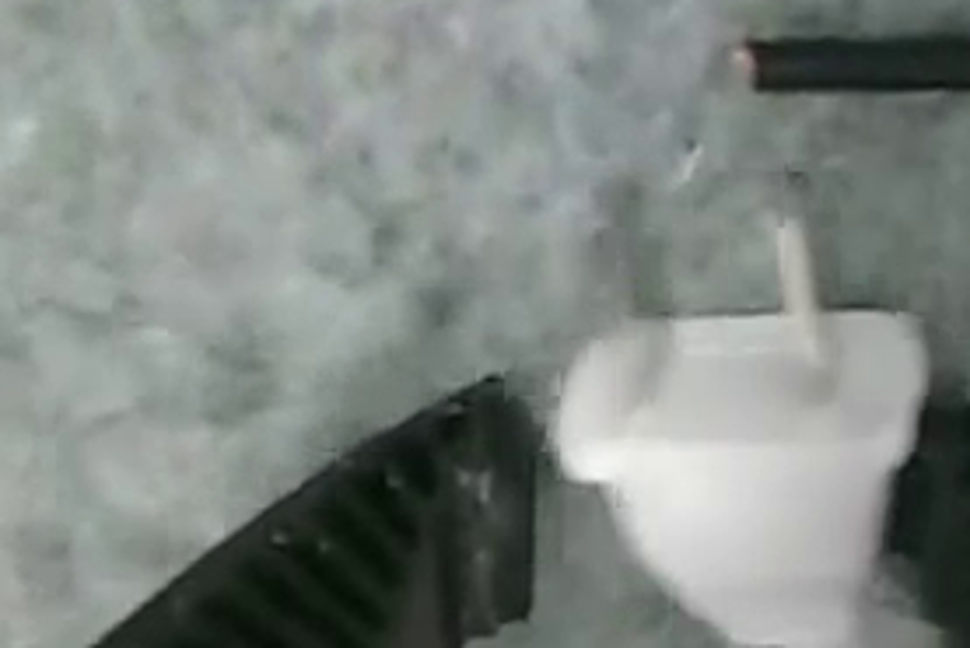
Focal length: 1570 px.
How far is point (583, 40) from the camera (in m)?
0.107
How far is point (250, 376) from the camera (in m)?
0.115
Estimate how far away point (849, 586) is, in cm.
11.5
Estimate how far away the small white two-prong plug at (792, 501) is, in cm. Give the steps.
Physical size ≈ 2.3 cm
Edge pixels: (666, 592), (922, 408)
Apparent size = √((922 - 666)² + (592 - 408)²) = 315 px
Distance = focal length · physical size / apparent size = 1570 · 2.3 / 315 = 11.5 cm
